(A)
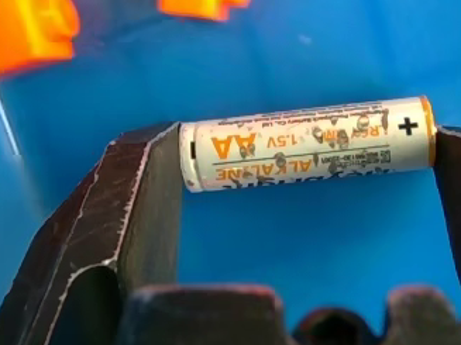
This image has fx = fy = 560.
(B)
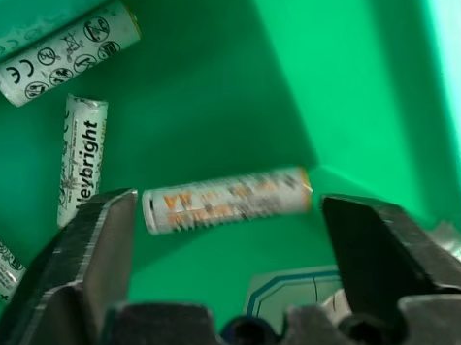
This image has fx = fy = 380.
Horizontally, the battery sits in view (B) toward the left.
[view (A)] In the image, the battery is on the right.
